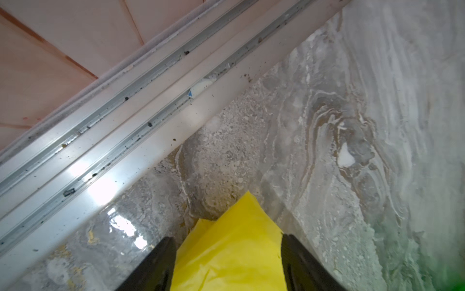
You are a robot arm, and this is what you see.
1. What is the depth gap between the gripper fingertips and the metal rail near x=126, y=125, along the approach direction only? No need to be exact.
Projected onto the approach axis, the distance from the fingertips to the metal rail near x=126, y=125 comes to 2 in.
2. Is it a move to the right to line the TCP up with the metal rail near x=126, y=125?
No
